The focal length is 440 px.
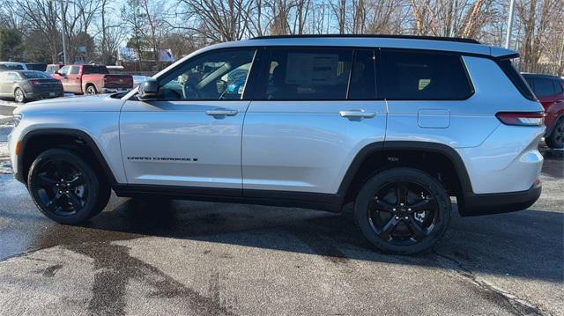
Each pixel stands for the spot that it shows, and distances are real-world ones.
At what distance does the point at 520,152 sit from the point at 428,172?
76 centimetres

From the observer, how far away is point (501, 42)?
1085 inches

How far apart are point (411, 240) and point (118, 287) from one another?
2.53 meters

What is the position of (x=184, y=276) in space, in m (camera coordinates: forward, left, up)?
(3.56, 0.78, -0.96)

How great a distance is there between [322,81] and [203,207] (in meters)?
2.39

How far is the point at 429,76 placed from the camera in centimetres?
386

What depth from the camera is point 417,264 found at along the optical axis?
3871mm

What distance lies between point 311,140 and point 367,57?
0.90 m

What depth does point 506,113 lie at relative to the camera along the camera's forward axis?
3.69 metres

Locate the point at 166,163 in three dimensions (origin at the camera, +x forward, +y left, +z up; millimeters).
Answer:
(4215, 1095, -50)

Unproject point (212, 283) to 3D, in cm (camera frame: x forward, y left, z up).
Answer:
(345, 54, -98)

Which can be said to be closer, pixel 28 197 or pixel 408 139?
pixel 408 139

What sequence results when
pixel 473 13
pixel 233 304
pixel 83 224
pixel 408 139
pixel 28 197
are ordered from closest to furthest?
pixel 233 304 < pixel 408 139 < pixel 83 224 < pixel 28 197 < pixel 473 13

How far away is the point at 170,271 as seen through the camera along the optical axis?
12.0 feet

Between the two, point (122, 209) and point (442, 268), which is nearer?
point (442, 268)

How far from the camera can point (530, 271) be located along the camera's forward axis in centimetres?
375

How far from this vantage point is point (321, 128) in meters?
3.83

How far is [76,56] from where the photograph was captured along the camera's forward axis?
5675 centimetres

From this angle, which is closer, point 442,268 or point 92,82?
point 442,268

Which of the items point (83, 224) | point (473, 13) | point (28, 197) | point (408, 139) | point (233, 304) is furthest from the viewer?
point (473, 13)

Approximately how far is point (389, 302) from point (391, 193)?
1.12 metres

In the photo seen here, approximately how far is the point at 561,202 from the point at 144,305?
5489 mm

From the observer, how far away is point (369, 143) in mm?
3779
